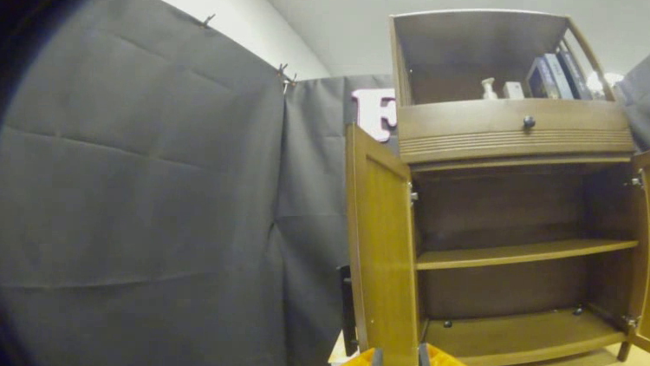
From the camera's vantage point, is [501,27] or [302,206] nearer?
[501,27]

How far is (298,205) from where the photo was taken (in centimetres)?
121.1

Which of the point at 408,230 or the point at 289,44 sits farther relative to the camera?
the point at 289,44

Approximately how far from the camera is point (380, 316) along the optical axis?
369 mm

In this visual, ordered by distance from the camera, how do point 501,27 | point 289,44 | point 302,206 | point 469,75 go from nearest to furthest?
point 501,27 → point 469,75 → point 302,206 → point 289,44

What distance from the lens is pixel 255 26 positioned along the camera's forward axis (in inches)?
68.75

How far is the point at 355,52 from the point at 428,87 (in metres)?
2.000

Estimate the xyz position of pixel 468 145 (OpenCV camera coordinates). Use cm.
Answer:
(30.7, -10.2, 54.3)

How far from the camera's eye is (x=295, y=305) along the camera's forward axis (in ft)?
3.541

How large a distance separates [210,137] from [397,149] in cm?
80.8

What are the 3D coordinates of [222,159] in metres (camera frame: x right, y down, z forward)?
(-0.393, -0.108, 1.003)

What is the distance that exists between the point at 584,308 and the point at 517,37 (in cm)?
114.5

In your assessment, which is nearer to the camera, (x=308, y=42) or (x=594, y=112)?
(x=594, y=112)

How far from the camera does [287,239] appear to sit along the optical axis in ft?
3.799

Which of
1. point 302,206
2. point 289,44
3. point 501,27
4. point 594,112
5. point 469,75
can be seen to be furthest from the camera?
point 289,44

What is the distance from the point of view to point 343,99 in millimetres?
1427

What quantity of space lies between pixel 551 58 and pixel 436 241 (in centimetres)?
84.4

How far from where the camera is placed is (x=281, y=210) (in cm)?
120.2

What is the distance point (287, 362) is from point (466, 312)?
790 millimetres

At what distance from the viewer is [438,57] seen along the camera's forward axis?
0.950m

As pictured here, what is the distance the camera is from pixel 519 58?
79.3 centimetres

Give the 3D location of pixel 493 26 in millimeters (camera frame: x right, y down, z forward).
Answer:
(521, -654, 692)

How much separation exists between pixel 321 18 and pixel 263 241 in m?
2.333
